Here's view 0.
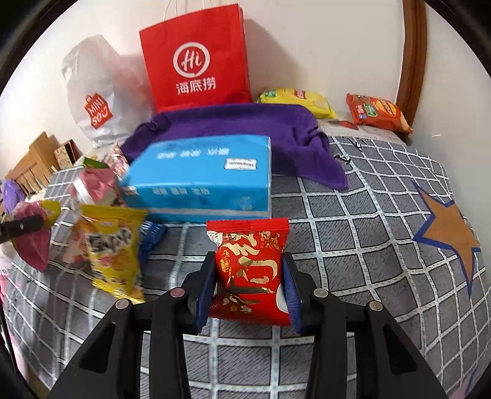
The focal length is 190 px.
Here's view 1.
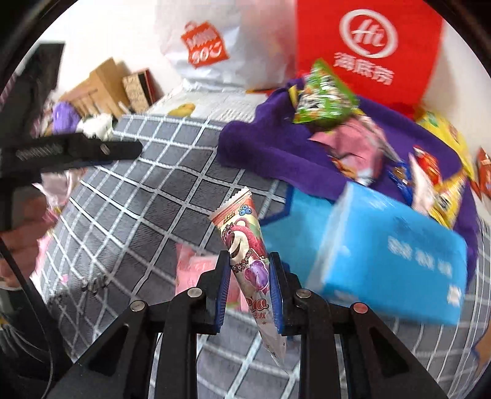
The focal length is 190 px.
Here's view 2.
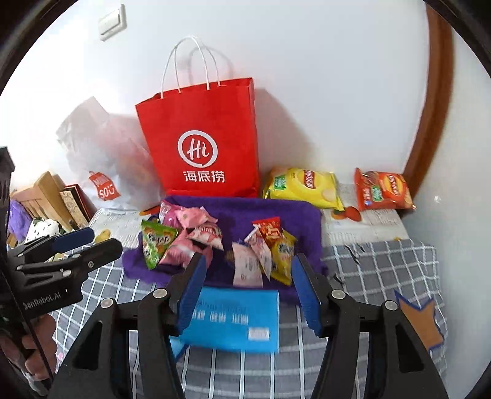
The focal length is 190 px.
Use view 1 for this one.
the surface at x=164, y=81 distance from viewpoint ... 0.532m
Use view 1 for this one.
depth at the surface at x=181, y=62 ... 0.280m
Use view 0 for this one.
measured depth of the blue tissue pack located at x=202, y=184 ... 0.150m
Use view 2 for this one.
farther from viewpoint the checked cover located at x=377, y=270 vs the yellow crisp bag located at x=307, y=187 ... the yellow crisp bag
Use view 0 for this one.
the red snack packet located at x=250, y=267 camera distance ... 0.102m
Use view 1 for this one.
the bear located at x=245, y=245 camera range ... 0.113m
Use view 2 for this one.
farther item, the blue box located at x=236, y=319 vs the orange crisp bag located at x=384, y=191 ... the orange crisp bag
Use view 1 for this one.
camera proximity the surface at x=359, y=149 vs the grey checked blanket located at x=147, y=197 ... the surface at x=359, y=149
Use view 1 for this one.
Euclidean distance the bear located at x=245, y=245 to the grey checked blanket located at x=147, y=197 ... 0.162m
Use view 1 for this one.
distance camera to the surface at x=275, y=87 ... 0.309m
